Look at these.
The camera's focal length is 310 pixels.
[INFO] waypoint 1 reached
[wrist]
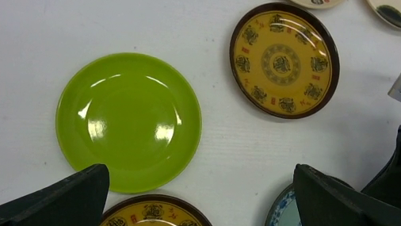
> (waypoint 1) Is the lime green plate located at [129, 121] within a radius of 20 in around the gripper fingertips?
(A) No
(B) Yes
(B)
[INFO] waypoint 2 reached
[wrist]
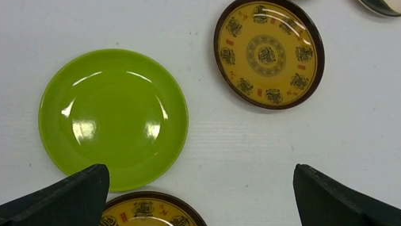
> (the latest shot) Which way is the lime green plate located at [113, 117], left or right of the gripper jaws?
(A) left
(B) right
(A)
